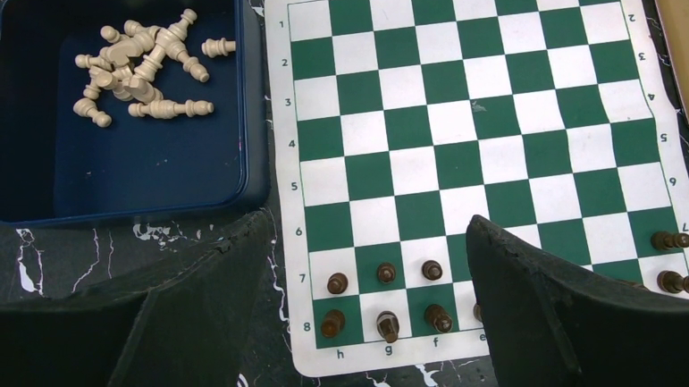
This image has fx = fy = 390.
In the approach direction, what's the distance between the fingertips and the board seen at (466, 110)?
[1] 16.9 cm [2] 10.2 cm
-> 1
the navy box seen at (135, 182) less than 16 cm from the end effector fingertips
[1] No [2] Yes
-> 1
does the tool need to go right to center on the board
[1] Yes [2] No
-> 1
